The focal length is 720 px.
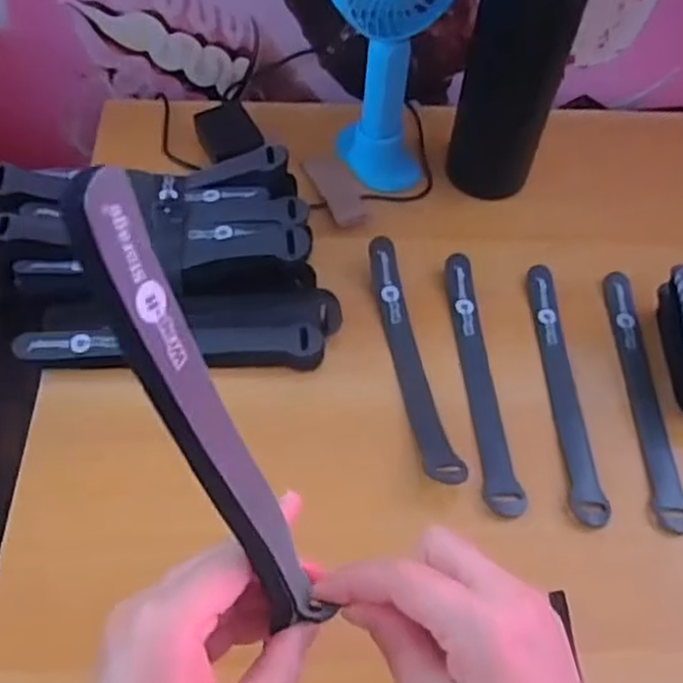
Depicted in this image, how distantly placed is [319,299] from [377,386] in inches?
2.93

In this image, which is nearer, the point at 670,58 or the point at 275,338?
the point at 275,338

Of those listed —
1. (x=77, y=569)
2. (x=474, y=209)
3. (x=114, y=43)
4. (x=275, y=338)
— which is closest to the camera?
(x=77, y=569)

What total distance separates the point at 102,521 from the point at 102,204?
29.6 cm

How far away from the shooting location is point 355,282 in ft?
1.767

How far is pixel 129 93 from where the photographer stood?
71.4cm

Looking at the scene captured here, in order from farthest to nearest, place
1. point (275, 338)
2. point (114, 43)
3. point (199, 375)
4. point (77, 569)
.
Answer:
1. point (114, 43)
2. point (275, 338)
3. point (77, 569)
4. point (199, 375)

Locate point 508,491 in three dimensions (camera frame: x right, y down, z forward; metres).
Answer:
(0.105, 0.094, 0.452)

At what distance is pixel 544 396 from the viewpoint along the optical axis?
0.494 m

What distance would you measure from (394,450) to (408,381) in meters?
0.050

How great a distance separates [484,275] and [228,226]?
0.199m

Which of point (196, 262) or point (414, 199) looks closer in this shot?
point (196, 262)

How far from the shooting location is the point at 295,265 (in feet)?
1.697

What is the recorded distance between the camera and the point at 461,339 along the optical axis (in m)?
0.522

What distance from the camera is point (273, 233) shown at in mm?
516

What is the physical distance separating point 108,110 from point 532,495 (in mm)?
513

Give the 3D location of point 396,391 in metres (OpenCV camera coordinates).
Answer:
(0.038, 0.034, 0.495)

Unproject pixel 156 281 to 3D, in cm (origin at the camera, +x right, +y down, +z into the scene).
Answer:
(-5.8, -1.9, 22.7)

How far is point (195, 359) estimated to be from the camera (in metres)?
0.241

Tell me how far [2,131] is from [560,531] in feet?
2.183

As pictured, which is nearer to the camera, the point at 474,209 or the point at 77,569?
the point at 77,569

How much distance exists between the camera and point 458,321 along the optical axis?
0.530 meters

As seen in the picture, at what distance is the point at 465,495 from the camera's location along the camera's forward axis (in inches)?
17.85
